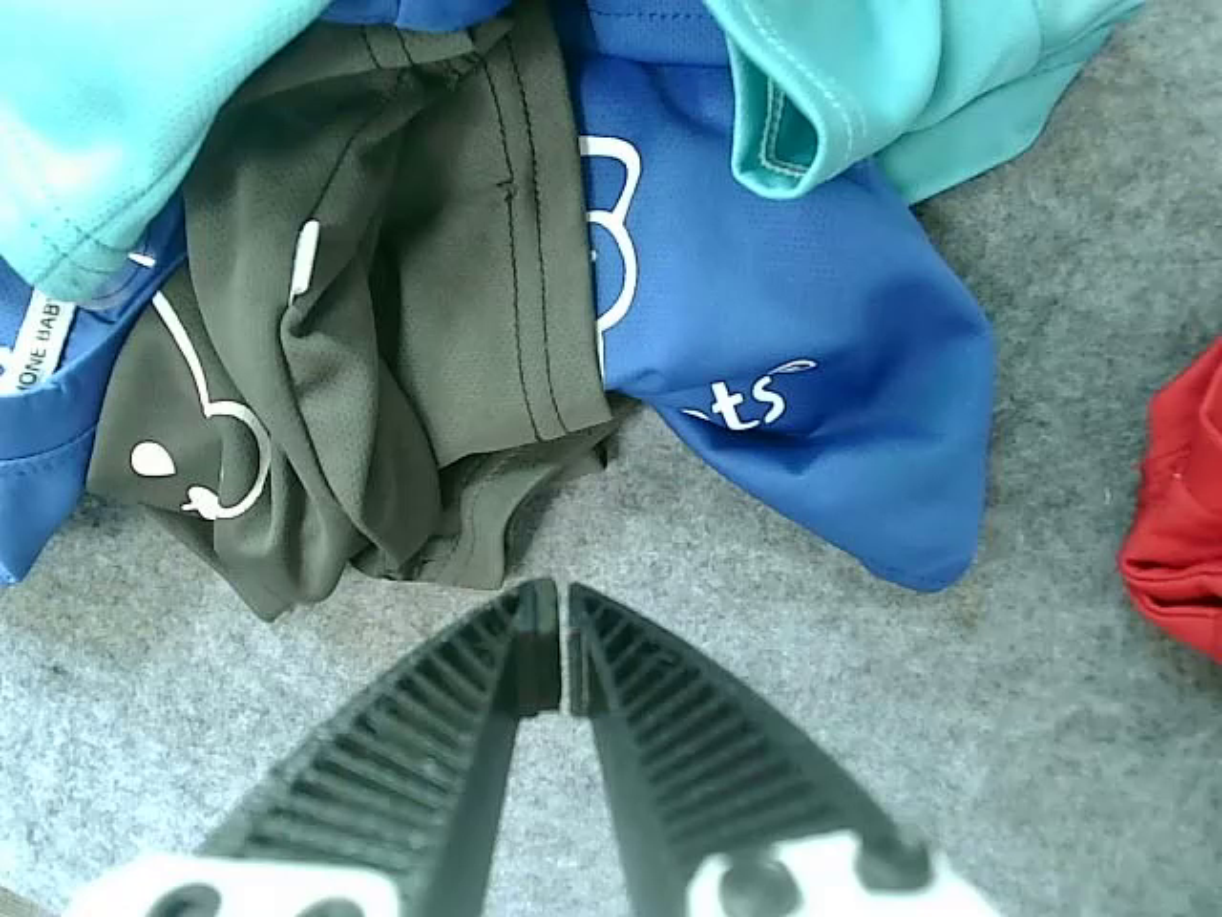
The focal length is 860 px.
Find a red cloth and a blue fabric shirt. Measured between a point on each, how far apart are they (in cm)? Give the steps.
Red cloth: at (1173, 549), depth ≈ 20.4 cm
Blue fabric shirt: at (804, 339), depth ≈ 19.6 cm
Offset across the image ≈ 10.1 cm
Depth offset = 20.4 - 19.6 = 0.8 cm
Straight-line distance = √(offset across the image² + depth offset²) = √(10.1² + 0.8²) = 10.1 cm
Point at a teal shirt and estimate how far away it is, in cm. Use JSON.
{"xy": [936, 86], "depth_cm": 20.0}
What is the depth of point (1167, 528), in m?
0.202
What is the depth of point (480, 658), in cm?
11.1
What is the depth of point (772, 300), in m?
0.193
